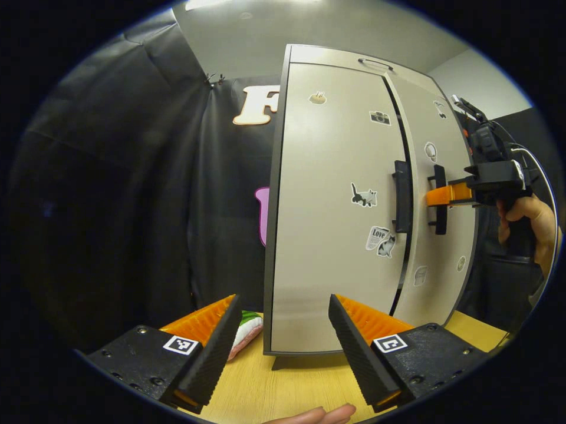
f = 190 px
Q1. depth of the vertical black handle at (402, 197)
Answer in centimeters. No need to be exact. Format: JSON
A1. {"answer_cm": 27}

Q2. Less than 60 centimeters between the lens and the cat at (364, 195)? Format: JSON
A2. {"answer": true}

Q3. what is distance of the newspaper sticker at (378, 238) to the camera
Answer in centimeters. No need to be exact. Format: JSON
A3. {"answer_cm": 31}

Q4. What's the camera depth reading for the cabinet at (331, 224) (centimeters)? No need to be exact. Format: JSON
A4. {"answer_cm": 31}

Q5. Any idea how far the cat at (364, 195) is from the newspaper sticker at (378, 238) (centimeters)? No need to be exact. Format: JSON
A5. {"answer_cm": 9}

